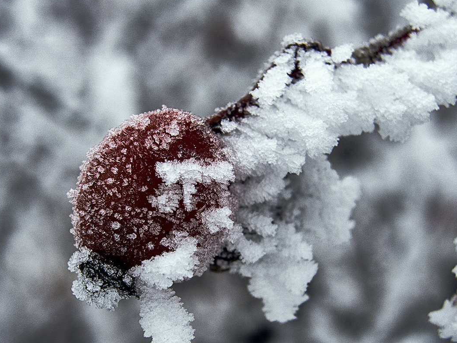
Operator: Say the depth of the frost-covered stem at [296, 74].
Robot: roughly 4.0 cm
